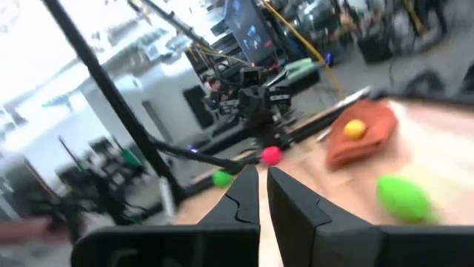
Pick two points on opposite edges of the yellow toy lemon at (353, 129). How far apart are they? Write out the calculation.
True size ≈ 5.1 cm
Opposite edges: (348, 138), (360, 120)
Apparent size = sqrt((360 - 348)^2 + (138 - 120)^2) = 22 px
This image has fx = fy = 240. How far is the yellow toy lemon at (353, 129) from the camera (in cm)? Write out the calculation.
Distance = focal length * true size / apparent size = 240 * 5.1 / 22 = 55.6 cm
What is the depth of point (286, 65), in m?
1.135
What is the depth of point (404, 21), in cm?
361.6
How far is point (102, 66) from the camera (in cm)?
72.3
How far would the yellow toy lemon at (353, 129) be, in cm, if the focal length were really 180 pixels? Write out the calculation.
Distance = focal length * true size / apparent size = 180 * 5.1 / 22 = 41.7 cm
